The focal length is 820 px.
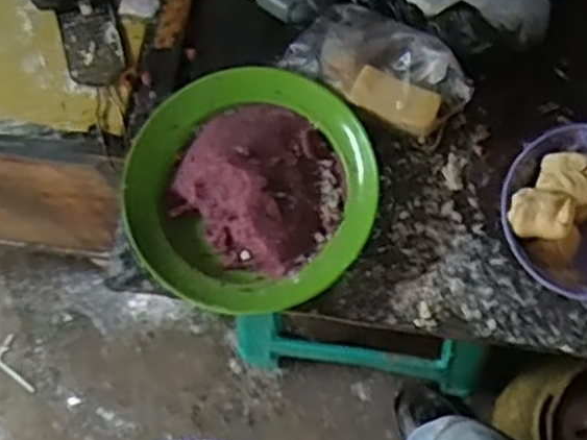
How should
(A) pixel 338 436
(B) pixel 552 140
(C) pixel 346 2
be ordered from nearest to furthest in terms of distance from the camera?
1. (B) pixel 552 140
2. (C) pixel 346 2
3. (A) pixel 338 436

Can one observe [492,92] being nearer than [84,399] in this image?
Yes

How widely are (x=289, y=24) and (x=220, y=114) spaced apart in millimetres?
109

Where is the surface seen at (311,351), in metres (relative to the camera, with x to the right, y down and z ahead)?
(0.028, 0.206, 1.277)

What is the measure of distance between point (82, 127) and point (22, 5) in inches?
5.85

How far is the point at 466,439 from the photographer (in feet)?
2.663

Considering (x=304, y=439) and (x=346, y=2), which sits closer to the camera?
(x=346, y=2)

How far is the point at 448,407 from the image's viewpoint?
53.05 inches

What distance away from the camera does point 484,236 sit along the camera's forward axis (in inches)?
27.49

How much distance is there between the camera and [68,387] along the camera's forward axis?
56.93 inches

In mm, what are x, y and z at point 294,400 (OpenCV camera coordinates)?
(2, 309, 1400)

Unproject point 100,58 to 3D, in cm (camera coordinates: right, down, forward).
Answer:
(-18.5, -15.5, 79.1)

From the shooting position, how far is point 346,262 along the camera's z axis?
0.667 metres

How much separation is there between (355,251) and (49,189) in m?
0.492

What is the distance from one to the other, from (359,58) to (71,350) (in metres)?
0.948

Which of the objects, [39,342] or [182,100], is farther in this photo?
[39,342]

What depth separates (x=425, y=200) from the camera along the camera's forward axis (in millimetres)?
710

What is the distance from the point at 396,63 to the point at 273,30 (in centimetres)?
12.6

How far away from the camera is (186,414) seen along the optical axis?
1.416 m

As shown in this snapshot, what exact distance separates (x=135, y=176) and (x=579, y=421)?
76.5cm

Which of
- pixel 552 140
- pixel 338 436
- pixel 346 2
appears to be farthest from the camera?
pixel 338 436

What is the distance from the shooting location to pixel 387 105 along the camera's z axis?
690 mm

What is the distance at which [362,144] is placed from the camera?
0.681 m
